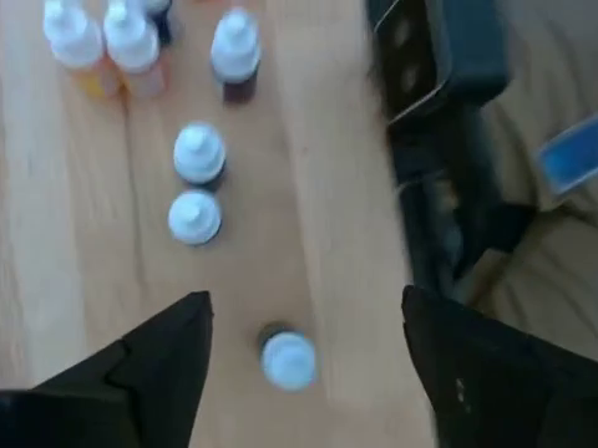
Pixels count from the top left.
> What's the distance to the spot at pixel (3,386) from the camera position? No need to be exact.
149 mm.
> I'm trying to tell which is farther from the camera, the spot at pixel (457,332) or the spot at pixel (277,184).
The spot at pixel (277,184).
> In the actual world, the spot at pixel (457,332) is how far from the spot at pixel (156,417)? No need to be exact.
59 mm.
> Checking: how far is the spot at pixel (300,310) from my camera right now? No need to be exact.
171 mm.
> What's the depth to the spot at pixel (295,339)? No need to be exact.
144 mm.
